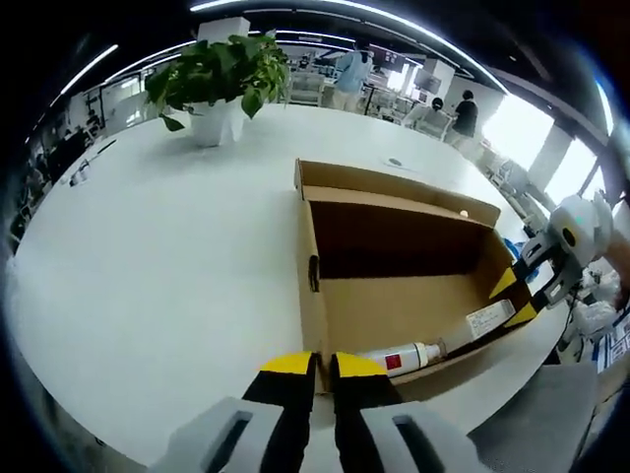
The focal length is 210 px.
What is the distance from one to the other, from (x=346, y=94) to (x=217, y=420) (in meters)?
3.002

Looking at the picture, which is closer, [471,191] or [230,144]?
[230,144]

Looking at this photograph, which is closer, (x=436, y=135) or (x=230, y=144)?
(x=230, y=144)

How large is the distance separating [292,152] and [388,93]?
3097 millimetres

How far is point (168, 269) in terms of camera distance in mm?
203

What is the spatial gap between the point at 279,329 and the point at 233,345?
49 millimetres

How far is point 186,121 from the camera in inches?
21.12

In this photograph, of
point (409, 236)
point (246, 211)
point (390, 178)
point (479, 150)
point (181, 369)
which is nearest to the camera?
point (181, 369)

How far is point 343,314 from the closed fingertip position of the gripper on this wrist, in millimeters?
86

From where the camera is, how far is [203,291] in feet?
0.655

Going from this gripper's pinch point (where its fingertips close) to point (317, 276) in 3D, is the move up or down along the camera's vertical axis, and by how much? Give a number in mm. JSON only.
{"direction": "up", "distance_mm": 37}

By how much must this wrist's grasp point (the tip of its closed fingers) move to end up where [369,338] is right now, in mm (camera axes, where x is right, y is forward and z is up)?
(47, 69, -31)

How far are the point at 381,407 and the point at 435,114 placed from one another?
10.962 feet

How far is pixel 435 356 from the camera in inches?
6.91

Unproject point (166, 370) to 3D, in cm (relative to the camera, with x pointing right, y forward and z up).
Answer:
(-15.6, 13.7, -11.2)

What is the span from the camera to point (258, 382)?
73mm

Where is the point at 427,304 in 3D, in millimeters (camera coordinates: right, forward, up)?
(133, 240, -62)

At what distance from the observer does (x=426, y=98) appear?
94.82 inches

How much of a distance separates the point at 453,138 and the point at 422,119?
64.1 cm

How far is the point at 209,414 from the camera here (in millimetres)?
46

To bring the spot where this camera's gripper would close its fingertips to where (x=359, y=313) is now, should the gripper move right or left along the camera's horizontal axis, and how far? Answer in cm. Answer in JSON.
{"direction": "right", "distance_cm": 4.0}

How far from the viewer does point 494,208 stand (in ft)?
0.816

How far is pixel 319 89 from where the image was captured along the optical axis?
2.176 metres

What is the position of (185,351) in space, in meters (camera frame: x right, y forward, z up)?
(-0.138, 0.156, -0.094)

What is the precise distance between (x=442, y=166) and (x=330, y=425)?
2.645 feet

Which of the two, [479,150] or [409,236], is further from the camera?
[479,150]

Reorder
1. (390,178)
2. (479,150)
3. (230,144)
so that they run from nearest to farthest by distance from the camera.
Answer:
(390,178)
(230,144)
(479,150)
